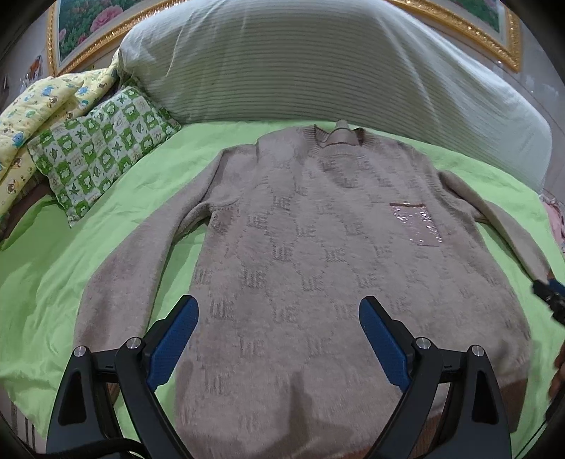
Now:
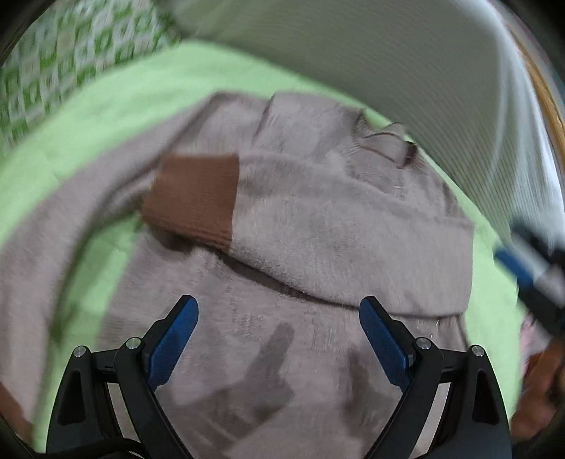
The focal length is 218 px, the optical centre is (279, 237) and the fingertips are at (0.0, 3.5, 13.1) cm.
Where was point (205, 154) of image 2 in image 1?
[230, 182]
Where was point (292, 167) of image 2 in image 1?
[284, 176]
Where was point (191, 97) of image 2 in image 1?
[209, 157]
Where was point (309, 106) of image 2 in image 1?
[281, 137]
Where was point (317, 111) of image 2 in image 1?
[286, 137]
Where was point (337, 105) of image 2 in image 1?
[297, 129]
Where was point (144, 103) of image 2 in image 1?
[180, 172]
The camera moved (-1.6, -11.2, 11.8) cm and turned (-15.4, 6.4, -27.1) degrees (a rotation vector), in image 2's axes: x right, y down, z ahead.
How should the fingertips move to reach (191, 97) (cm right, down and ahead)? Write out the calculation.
Same point in image 1: (209, 157)
Lens distortion: too large to triangulate
Depth ≈ 18.0 cm
Right of the camera ≈ -9.1 cm
Down from the camera ≈ -14.6 cm
From the fingertips = (right, down, depth) - fingertips = (-9.1, -14.6, 18.0) - (0.0, 3.5, 13.1) = (-9.1, -18.1, 4.9) cm
Would the fingertips close on that exact spot? no
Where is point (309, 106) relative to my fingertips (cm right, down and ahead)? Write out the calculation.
Same point in image 1: (281, 137)
Lens distortion: too large to triangulate
Depth ≈ 20.1 cm
Right of the camera ≈ 3.2 cm
Down from the camera ≈ -13.9 cm
From the fingertips = (right, down, depth) - fingertips = (3.2, -13.9, 20.1) - (0.0, 3.5, 13.1) = (3.2, -17.4, 7.0) cm
Would the fingertips close on that exact spot? no
